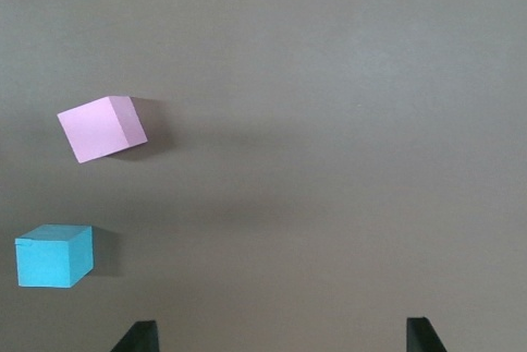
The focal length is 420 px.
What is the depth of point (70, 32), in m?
0.501
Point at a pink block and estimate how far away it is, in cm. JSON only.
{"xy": [103, 129], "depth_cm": 46.3}
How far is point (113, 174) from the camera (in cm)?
53.3
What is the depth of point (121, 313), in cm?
56.5
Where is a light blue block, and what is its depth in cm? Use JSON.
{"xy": [54, 256], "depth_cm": 48.8}
